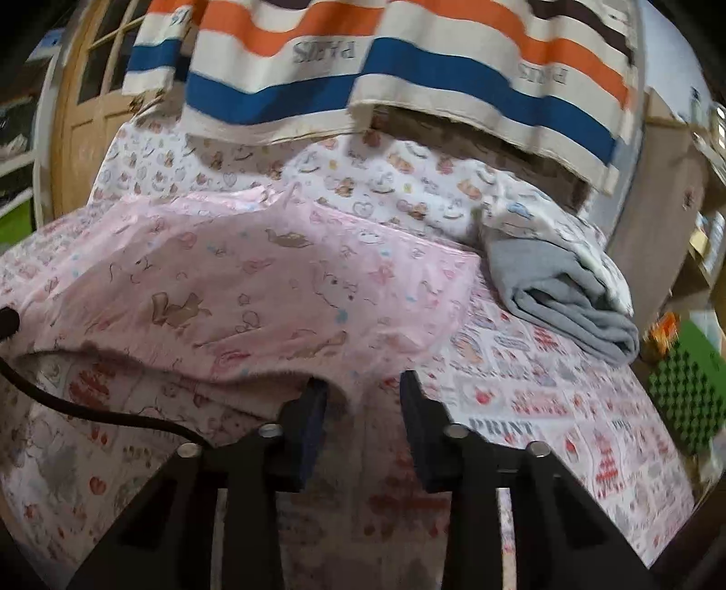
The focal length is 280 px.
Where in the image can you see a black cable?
(88, 413)

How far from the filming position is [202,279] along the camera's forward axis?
184mm

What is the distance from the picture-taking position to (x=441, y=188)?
0.433 m

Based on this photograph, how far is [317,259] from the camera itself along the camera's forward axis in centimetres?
24.5

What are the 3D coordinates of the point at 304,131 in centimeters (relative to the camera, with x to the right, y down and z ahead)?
(-9.4, -27.7, 37.4)

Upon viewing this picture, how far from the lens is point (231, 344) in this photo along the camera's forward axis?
0.143m

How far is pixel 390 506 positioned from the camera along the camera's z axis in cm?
10.2

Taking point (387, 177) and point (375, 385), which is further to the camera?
point (387, 177)

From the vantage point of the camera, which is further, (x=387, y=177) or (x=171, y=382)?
(x=387, y=177)

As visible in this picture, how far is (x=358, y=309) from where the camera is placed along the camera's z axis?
20.0cm

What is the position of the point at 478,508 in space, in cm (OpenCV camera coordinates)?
(2.6, 4.6, 4.7)

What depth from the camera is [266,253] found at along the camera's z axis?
237 mm

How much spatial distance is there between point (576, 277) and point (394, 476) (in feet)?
0.987

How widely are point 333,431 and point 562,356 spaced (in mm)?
251

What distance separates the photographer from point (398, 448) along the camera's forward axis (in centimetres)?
12.8

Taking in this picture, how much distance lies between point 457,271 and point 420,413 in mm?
259

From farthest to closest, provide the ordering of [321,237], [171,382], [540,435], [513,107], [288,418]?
1. [513,107]
2. [321,237]
3. [540,435]
4. [171,382]
5. [288,418]

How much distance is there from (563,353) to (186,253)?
39.0 centimetres
